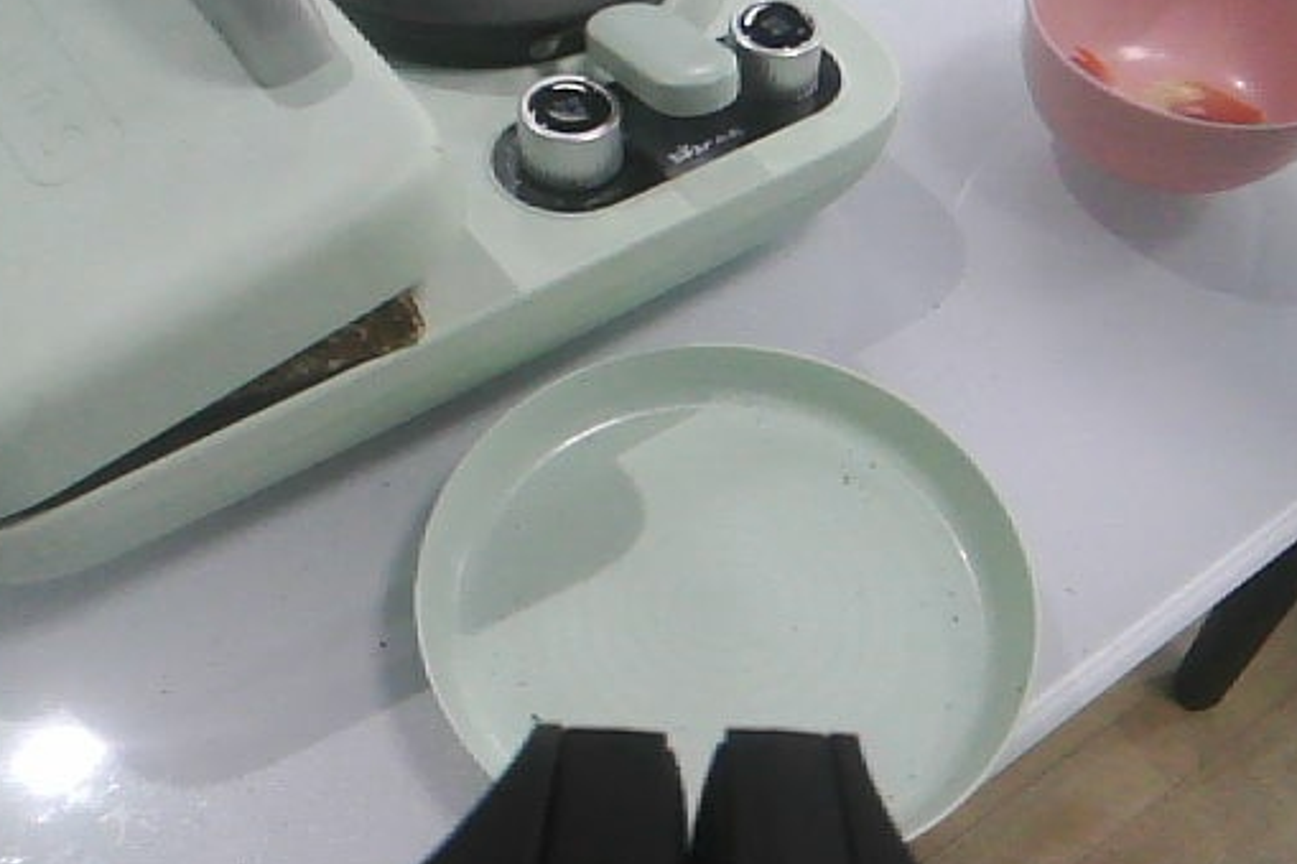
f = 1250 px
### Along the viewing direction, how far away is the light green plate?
40.1 cm

